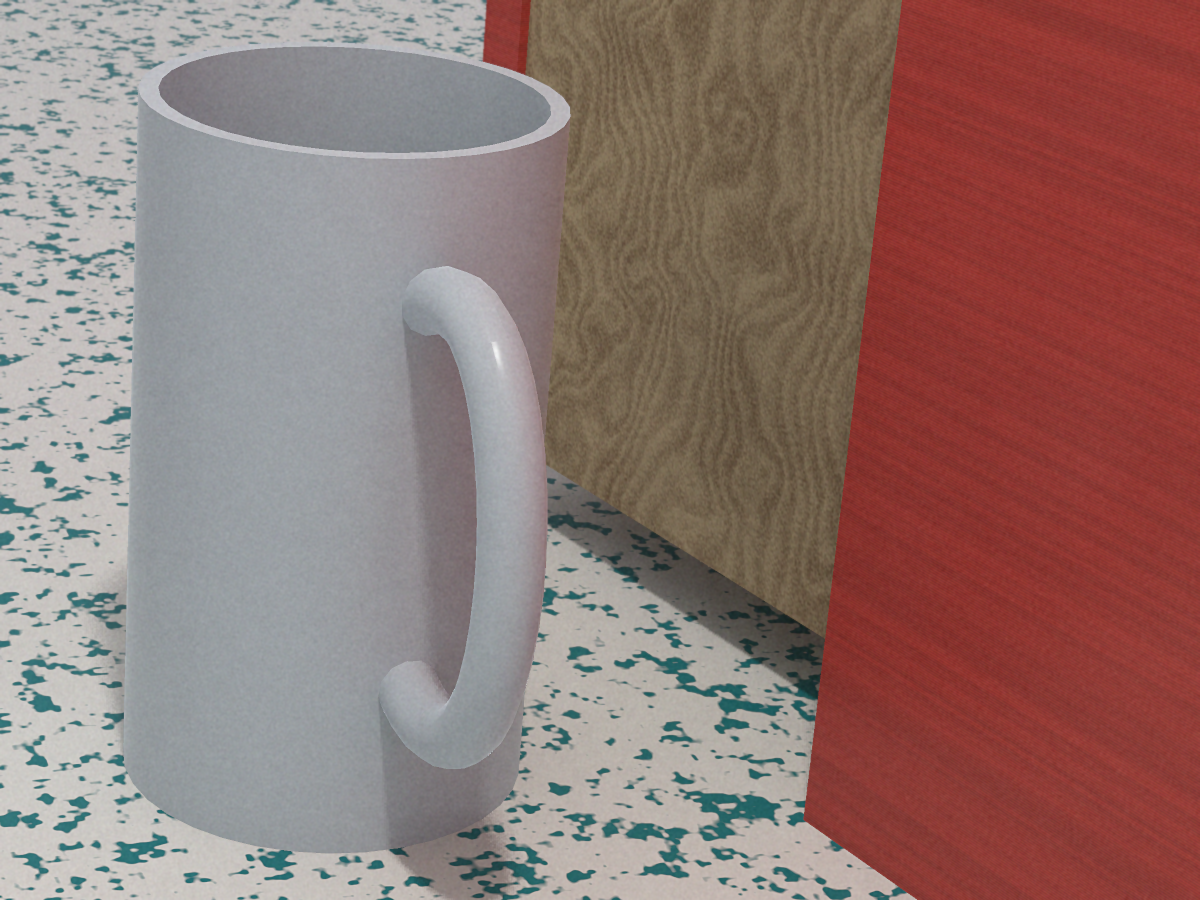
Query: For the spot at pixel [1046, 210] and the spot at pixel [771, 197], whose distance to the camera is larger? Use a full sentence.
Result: In this photo, of the spot at pixel [1046, 210] and the spot at pixel [771, 197], the more distant one is the spot at pixel [771, 197].
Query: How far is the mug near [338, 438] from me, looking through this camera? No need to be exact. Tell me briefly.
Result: The depth of the mug near [338, 438] is 437 mm.
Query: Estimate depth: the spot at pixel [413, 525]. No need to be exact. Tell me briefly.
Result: The spot at pixel [413, 525] sits 445 mm from the camera.
